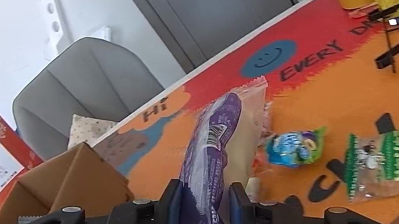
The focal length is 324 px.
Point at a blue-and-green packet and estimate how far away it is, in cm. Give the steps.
Position in the image: (295, 147)
Opposite edges: (265, 153), (322, 145)
Apparent size = √((322 − 265)² + (153 − 145)²) = 58 px
Physical size ≈ 5.1 cm
Depth = focal length × physical size / apparent size = 324 × 5.1 / 58 = 28.5 cm
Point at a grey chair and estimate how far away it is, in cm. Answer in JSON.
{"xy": [83, 93], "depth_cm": 101.6}
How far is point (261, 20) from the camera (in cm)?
201.1
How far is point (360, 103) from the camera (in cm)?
29.2
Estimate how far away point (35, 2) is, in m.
1.725
